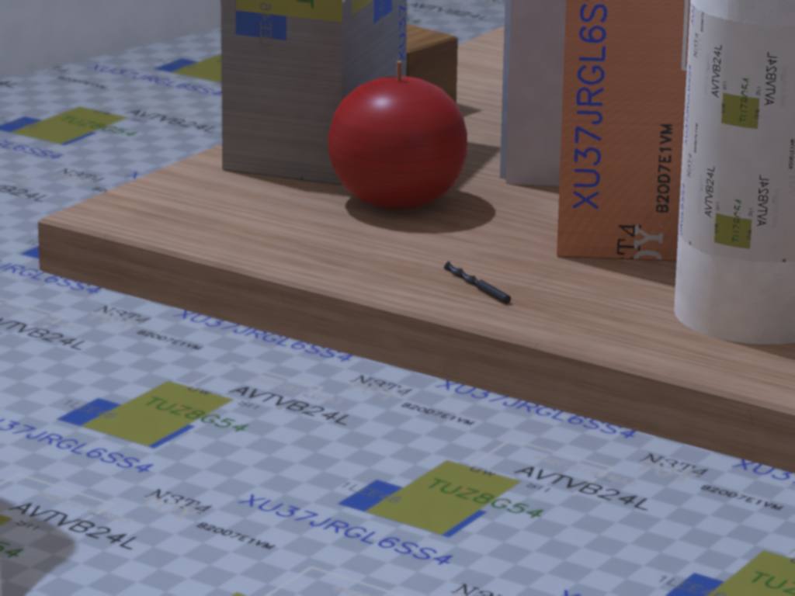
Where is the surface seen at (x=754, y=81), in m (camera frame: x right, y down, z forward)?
(0.157, -0.095, 1.231)

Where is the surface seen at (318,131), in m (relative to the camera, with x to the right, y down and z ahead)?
(-0.041, -0.087, 1.466)

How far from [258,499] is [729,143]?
5.413 ft

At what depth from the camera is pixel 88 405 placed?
3.064 m

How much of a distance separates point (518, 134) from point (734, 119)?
0.805 ft

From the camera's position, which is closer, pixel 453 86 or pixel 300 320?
pixel 300 320

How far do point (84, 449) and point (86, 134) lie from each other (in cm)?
108.9

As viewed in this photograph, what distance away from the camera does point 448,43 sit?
158.6cm

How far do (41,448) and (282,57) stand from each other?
155.6 cm

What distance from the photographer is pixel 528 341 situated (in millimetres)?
1273

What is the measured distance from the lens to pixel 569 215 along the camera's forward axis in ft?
4.488

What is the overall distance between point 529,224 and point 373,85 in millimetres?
106

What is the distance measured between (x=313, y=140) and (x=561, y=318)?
228 mm

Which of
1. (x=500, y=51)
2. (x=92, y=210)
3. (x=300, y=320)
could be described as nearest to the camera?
(x=300, y=320)

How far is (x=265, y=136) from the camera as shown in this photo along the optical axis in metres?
1.478

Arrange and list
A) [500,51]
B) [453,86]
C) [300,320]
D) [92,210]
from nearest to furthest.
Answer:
[300,320] < [92,210] < [453,86] < [500,51]

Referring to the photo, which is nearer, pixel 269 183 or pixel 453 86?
pixel 269 183

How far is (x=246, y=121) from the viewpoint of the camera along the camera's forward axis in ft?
4.852

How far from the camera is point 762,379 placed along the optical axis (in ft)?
4.052

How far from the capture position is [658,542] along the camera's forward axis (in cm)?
276.6

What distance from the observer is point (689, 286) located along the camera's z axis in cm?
128.5

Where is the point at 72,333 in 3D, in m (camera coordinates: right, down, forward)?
(-0.379, 0.041, 3.261)
